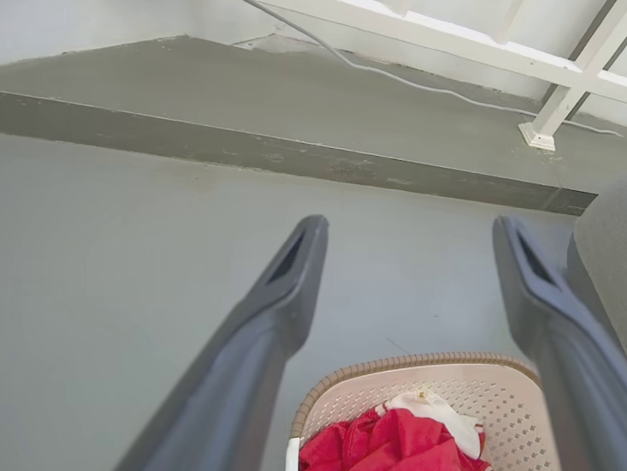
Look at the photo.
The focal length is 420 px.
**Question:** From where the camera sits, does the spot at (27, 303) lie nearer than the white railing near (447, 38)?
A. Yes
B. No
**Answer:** A

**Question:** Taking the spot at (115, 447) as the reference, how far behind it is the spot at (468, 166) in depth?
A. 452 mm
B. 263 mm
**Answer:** B

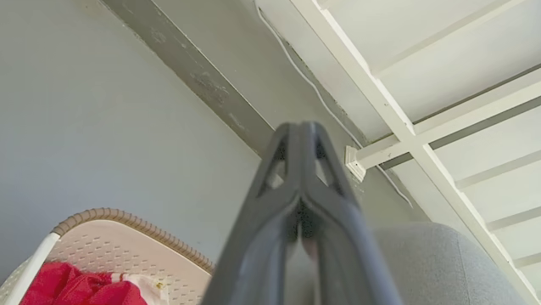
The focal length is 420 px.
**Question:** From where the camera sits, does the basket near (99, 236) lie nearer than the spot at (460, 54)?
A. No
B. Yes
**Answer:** B

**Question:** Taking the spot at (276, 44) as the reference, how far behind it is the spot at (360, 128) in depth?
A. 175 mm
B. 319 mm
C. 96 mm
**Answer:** A

